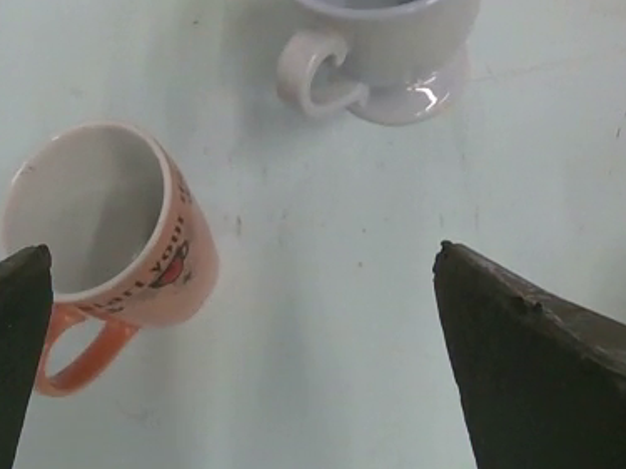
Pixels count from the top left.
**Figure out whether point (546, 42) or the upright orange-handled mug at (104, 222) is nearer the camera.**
the upright orange-handled mug at (104, 222)

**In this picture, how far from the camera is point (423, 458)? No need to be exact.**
255mm

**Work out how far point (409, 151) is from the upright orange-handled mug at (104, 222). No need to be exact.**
138mm

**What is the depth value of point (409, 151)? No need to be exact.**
298mm

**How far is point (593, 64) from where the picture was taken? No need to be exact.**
295mm

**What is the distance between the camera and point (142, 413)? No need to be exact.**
280mm

